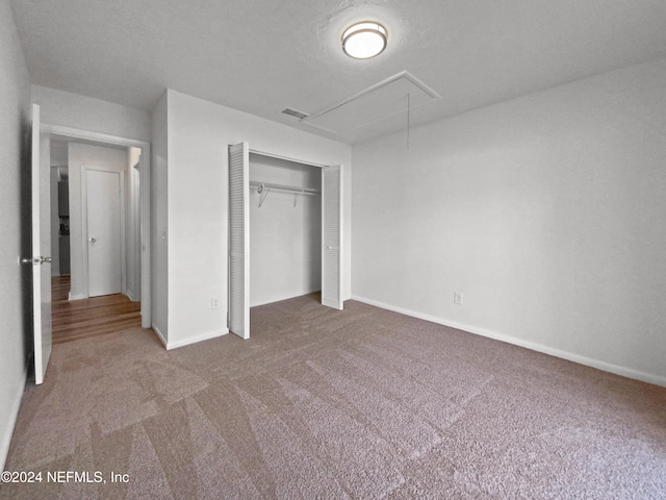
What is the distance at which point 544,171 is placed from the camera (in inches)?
109

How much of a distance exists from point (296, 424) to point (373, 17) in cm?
264

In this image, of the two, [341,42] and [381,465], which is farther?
[341,42]

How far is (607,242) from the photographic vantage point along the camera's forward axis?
8.08ft

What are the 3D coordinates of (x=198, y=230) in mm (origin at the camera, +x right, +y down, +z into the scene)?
(-1440, -206, 3010)

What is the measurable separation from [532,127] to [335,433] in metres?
3.26

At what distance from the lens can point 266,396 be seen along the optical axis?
205 cm

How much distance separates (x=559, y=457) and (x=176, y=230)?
11.1 ft

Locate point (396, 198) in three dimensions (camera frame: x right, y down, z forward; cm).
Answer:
(93, -74, 407)

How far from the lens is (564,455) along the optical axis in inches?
61.6

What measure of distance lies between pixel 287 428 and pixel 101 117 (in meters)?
3.57

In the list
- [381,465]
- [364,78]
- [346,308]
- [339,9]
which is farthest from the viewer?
[346,308]

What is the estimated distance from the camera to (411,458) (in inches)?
59.9

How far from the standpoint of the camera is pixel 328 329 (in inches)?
133

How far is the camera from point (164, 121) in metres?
2.86

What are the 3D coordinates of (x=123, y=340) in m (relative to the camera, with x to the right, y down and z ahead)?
(-2.26, 0.97, 3.04)

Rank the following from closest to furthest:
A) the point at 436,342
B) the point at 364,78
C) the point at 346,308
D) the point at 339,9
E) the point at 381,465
the point at 381,465, the point at 339,9, the point at 364,78, the point at 436,342, the point at 346,308

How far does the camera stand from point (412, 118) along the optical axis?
350 cm

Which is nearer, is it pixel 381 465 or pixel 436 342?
pixel 381 465

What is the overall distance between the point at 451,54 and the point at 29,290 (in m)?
4.07

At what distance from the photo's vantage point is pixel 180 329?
2.91 metres

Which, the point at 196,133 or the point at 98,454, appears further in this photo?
the point at 196,133

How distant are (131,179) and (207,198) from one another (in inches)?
105
